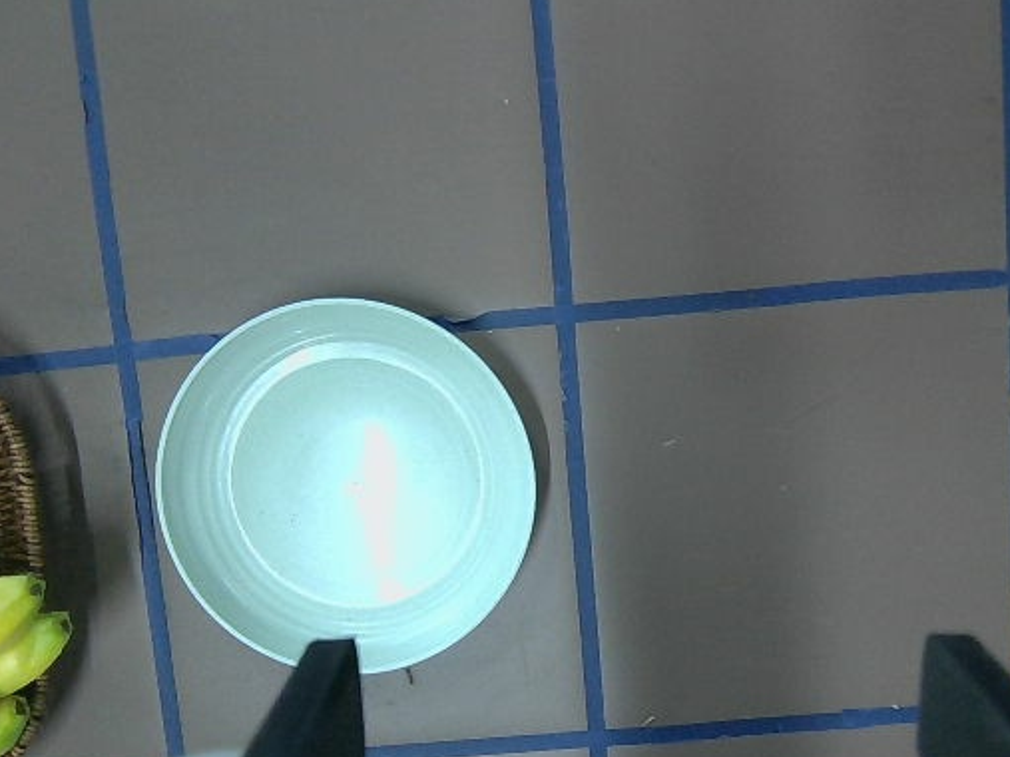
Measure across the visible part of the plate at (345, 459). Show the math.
Actual size ≈ 19.7 cm
Edges: (157, 461), (533, 505)
Apparent size = sqrt((533 - 157)^2 + (505 - 461)^2) = 379 px
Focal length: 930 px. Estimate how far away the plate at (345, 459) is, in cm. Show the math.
Distance from the camera = focal length * actual size / apparent size = 930 * 19.7 / 379 = 48.3 cm
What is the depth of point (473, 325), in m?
0.496
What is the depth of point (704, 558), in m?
0.509
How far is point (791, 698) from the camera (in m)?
0.517
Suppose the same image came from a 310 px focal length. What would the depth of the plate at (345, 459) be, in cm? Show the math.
Distance from the camera = focal length * actual size / apparent size = 310 * 19.7 / 379 = 16.1 cm
